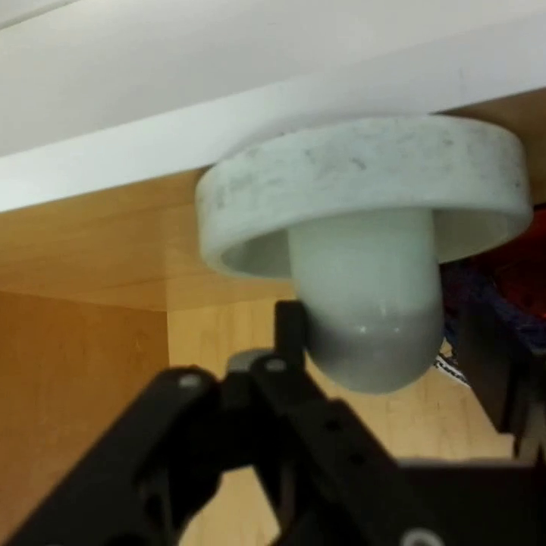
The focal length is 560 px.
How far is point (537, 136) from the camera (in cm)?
15.5
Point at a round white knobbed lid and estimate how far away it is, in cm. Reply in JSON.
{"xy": [439, 164], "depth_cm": 13.1}
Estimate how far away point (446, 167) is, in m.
0.13
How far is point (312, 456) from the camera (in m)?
0.09
